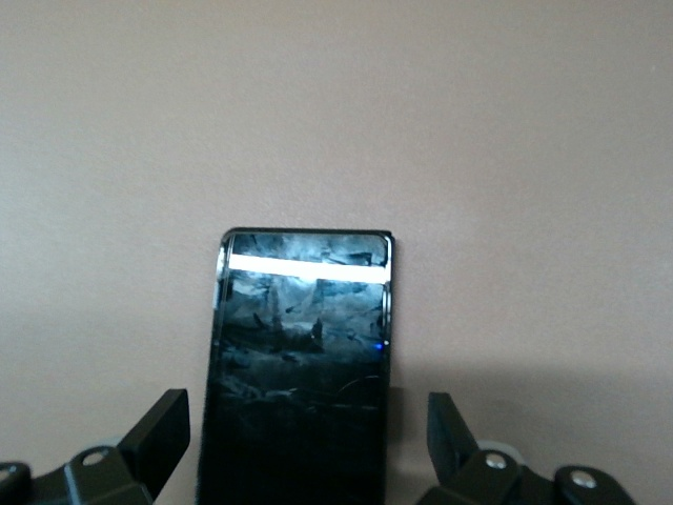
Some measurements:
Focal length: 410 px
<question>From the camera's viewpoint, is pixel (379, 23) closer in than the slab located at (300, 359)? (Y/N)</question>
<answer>N</answer>
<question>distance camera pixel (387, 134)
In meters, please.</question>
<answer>I'd estimate 0.180 m.</answer>
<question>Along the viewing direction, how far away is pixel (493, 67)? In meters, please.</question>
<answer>That's 0.178 m.</answer>
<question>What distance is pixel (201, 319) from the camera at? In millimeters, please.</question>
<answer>Roughly 178 mm.</answer>
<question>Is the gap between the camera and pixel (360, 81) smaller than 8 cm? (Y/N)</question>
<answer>N</answer>
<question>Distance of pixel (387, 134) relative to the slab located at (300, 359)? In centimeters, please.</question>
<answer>~10.3 cm</answer>
